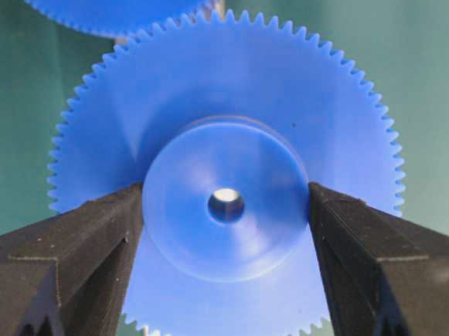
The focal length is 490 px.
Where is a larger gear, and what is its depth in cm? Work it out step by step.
Pixel: (203, 99)
Opposite edges: (138, 37), (327, 317)
Size in pixels = sqrt((327 - 138)^2 + (317 - 37)^2) = 338 px
Real size ≈ 11.5 cm
Distance = focal length * real size / size in pixels = 490 * 11.5 / 338 = 16.7 cm
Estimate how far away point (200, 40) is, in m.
0.159
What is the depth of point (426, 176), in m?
0.303
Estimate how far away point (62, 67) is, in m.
0.311
